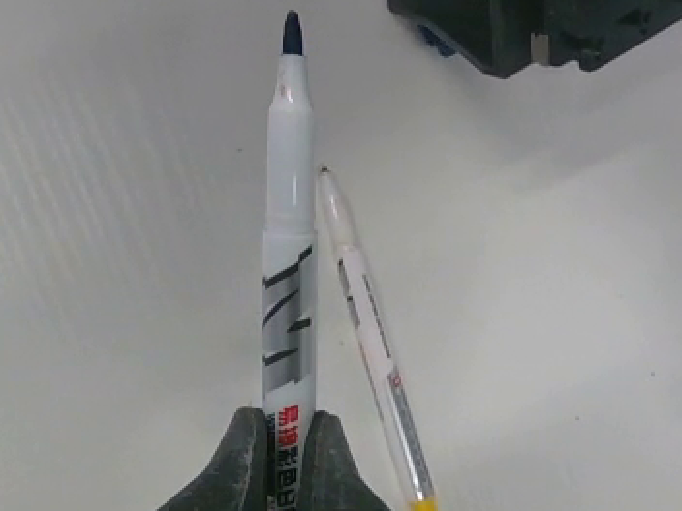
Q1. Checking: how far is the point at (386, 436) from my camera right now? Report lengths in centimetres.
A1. approx. 26.7 centimetres

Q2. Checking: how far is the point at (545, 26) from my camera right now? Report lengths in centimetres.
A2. approx. 22.6 centimetres

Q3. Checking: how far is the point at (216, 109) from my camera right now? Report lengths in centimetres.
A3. approx. 26.7 centimetres

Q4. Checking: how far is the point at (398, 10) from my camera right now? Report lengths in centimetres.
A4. approx. 28.4 centimetres

